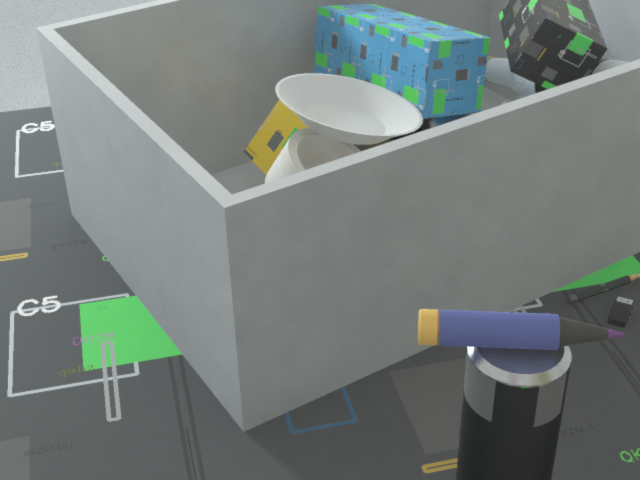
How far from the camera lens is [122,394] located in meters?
0.85

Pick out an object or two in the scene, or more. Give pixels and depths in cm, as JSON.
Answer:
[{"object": "pencil", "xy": [601, 288], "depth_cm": 95.0}, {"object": "plate", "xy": [348, 108], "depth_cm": 96.8}]

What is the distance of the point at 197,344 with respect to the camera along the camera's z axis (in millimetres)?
842

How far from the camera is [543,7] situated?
958 millimetres

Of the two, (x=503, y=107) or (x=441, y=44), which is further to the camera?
(x=441, y=44)

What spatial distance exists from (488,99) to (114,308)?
60.8 cm

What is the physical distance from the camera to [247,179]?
1141 millimetres

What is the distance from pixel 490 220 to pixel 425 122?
208 millimetres

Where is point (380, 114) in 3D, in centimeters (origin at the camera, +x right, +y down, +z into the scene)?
(6.0, -12.4, 96.4)

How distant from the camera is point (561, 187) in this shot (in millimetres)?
887

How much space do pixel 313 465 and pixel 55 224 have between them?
0.46 meters

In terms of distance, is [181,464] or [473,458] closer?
[473,458]

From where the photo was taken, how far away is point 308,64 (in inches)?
45.42

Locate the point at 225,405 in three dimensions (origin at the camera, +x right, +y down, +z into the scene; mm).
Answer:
(-80, 141, 829)

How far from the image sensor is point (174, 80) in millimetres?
1065

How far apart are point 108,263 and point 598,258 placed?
0.50 metres

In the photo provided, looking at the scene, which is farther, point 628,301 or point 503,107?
point 628,301

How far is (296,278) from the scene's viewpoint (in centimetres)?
75.8
